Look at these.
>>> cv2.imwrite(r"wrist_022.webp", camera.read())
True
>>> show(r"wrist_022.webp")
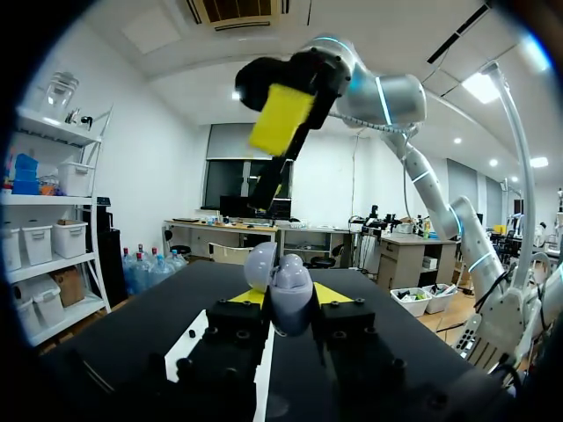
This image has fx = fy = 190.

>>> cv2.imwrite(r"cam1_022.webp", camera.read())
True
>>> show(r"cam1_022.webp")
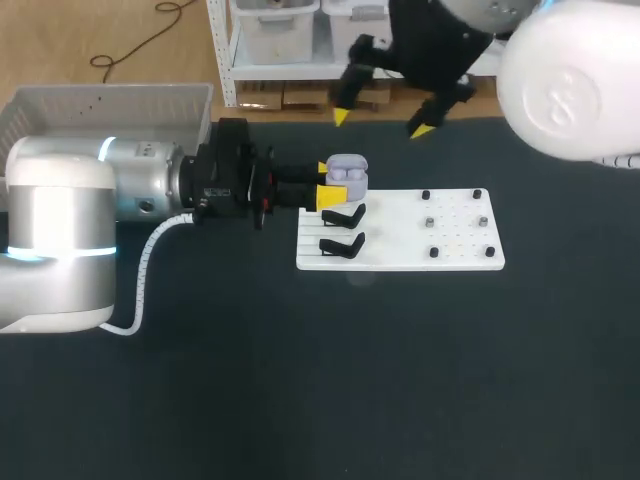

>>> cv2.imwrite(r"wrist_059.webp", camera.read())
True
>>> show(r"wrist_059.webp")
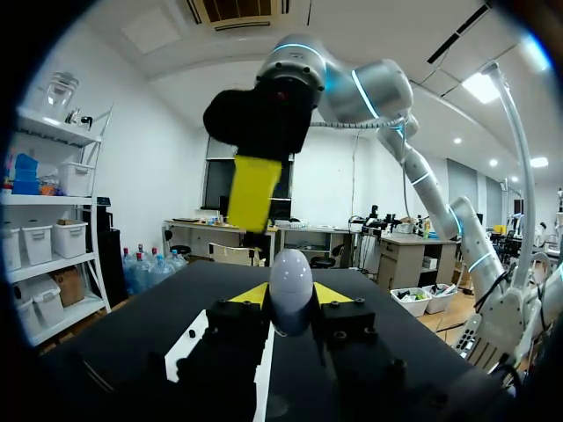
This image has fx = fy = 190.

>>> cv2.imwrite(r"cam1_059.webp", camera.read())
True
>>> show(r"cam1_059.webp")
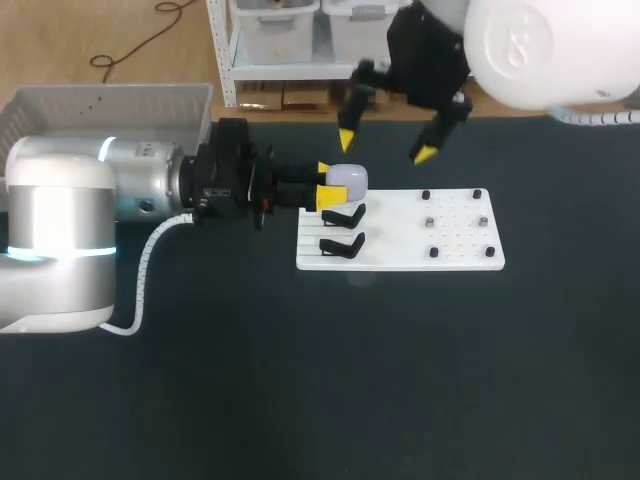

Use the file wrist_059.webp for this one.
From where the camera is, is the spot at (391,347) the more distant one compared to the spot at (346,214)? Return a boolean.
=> False
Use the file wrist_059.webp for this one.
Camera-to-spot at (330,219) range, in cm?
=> 298 cm.
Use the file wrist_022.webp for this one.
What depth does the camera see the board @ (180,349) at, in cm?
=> 20 cm.
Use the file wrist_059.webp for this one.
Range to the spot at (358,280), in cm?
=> 59 cm.
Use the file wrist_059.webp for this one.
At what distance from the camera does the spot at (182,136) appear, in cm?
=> 251 cm.
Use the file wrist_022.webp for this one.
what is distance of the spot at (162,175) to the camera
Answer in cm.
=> 216 cm.
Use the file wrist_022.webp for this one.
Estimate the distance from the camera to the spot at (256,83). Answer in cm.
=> 16 cm.
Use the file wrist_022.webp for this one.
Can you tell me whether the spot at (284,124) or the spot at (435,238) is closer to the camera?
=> The spot at (284,124).
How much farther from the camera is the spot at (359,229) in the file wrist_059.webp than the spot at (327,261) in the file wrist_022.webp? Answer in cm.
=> 40 cm.
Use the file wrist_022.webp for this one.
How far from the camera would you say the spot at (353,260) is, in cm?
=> 257 cm.
